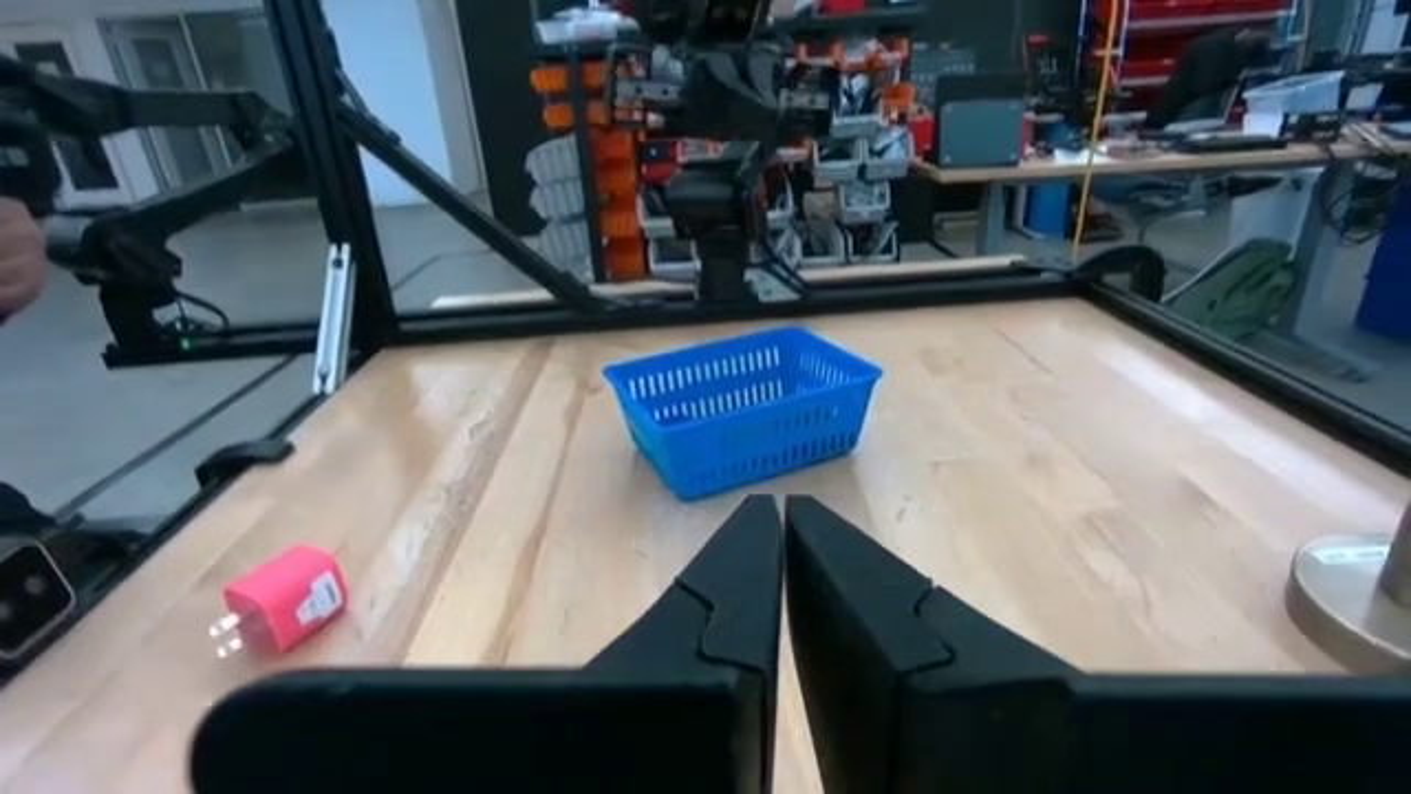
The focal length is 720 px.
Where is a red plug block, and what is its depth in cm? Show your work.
Position in the image: (287, 596)
Opposite edges: (256, 570), (298, 643)
Size in pixels = sqrt((298 - 256)^2 + (643 - 570)^2) = 84 px
Actual size ≈ 3.9 cm
Depth = focal length * actual size / size in pixels = 720 * 3.9 / 84 = 33.4 cm
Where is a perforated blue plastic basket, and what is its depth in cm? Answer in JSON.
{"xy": [708, 431], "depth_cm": 41.2}
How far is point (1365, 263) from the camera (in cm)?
257.9
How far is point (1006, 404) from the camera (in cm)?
51.8
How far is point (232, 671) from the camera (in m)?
0.324
